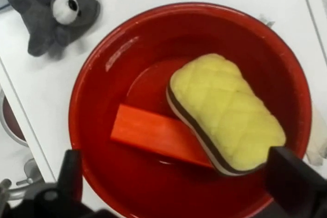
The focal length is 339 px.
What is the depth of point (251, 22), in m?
0.210
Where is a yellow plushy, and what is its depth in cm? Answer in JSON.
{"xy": [226, 107], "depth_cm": 22.2}
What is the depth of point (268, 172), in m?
0.160
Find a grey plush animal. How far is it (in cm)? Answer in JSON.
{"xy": [62, 9], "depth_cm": 23.3}
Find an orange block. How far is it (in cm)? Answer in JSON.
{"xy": [157, 134], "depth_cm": 26.3}
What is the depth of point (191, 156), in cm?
25.8
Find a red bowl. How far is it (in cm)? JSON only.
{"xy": [188, 211], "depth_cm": 25.2}
